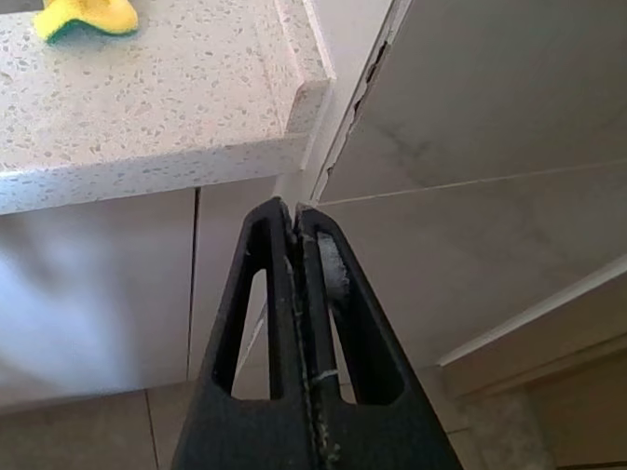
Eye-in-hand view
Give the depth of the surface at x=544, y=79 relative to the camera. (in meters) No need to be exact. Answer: about 0.29 meters
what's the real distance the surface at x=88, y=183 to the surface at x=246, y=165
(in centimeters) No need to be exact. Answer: about 8 centimeters
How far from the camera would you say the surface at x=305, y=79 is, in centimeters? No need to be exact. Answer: about 28 centimeters
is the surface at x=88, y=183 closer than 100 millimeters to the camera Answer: no
